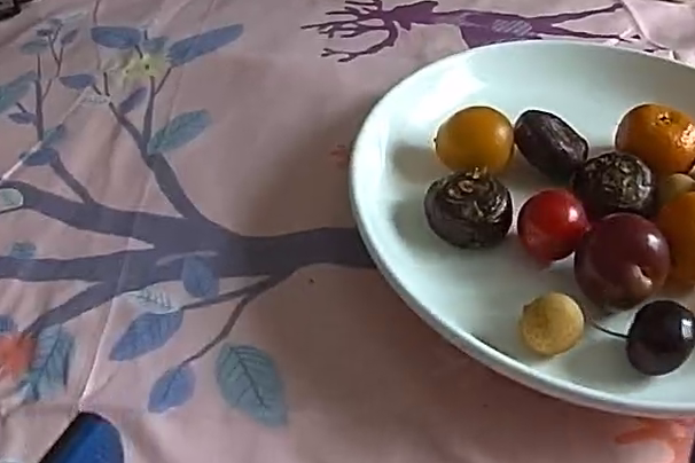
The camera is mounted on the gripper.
Suppose I mirror this picture across its vertical axis. Would the dark wrinkled fruit @ <468, 209> then appear on the right or left? Format: JSON
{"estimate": "left"}
In the camera's image, would moving the dark wrinkled fruit @ <468, 209> straight to the right head it toward the red plum? Format: JSON
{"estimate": "yes"}
If the camera pans left, does the red plum leave the frame later or earlier than whatever is at the centre right now? Format: JSON
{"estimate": "earlier"}
